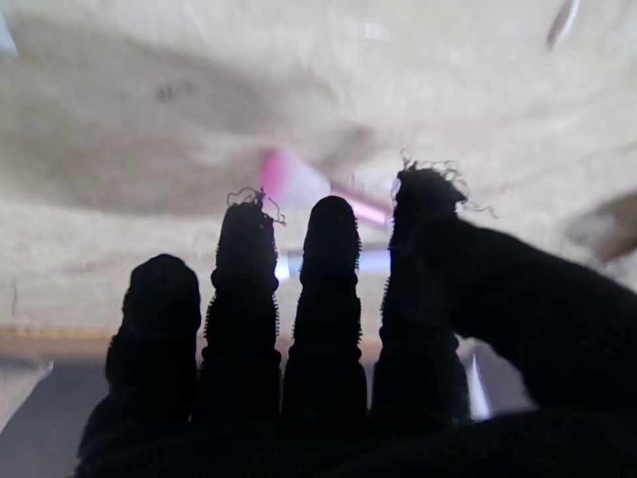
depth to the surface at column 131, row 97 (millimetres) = 117
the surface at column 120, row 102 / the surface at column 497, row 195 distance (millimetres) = 177
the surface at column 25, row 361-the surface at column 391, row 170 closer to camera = surface at column 391, row 170
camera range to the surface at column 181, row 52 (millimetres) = 104
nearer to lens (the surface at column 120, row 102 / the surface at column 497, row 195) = surface at column 120, row 102
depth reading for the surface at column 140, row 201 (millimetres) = 172
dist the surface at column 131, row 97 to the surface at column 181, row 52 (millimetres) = 27
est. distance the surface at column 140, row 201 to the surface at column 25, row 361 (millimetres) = 329
